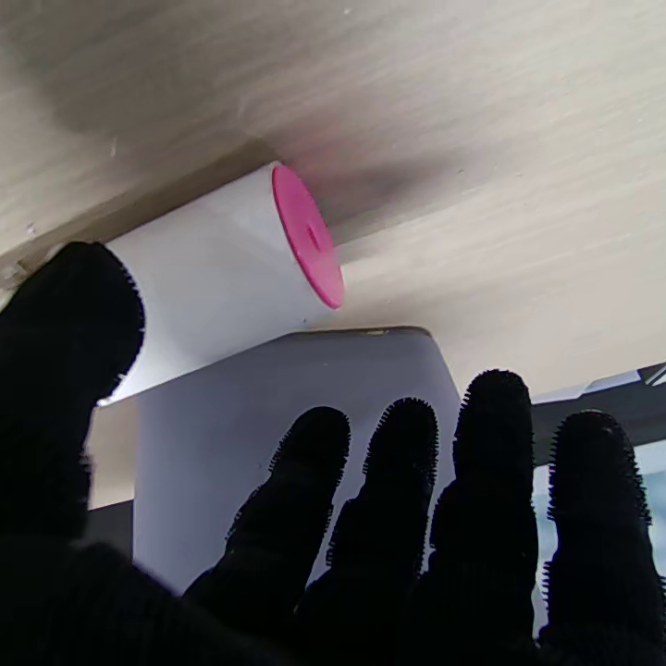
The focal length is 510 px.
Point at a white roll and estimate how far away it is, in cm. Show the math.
Position in the image: (229, 262)
Edge pixels: (175, 210), (231, 354)
Span in pixels = √((231 − 175)² + (354 − 210)²) = 155 px
Real span ≈ 4.0 cm
Distance from the camera = focal length × real span / span in pixels = 510 × 4.0 / 155 = 13.2 cm
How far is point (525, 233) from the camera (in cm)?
19.6
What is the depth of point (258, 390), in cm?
21.5
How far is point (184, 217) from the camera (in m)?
0.13
